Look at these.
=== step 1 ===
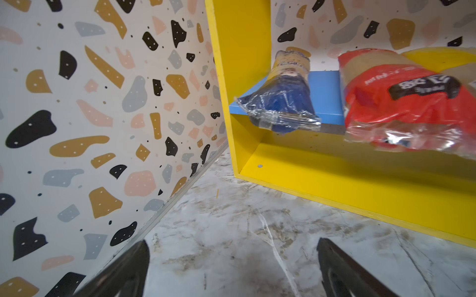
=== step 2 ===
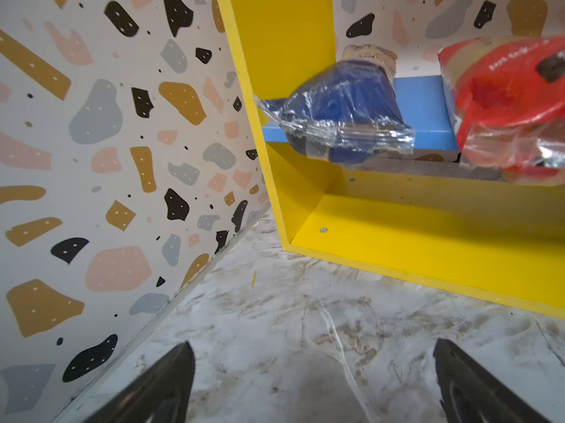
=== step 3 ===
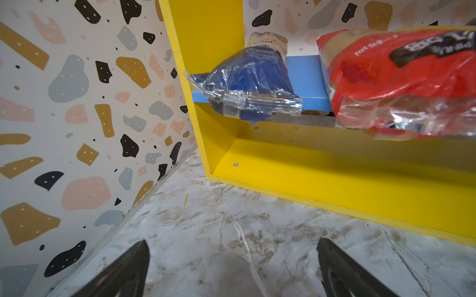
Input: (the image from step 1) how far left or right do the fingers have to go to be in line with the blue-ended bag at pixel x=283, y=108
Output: right by 5.0 centimetres
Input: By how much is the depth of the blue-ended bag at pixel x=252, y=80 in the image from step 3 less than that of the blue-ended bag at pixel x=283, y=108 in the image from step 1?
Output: 4.5 centimetres
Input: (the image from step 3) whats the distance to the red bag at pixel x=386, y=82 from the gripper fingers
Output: 12.3 centimetres
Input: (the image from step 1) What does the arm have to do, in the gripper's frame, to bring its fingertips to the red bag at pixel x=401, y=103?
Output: right by 12.2 centimetres, up by 6.6 centimetres, forward by 6.0 centimetres
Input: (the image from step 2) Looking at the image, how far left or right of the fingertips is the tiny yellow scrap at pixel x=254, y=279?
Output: left by 6.8 centimetres
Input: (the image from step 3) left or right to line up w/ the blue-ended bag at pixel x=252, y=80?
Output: right
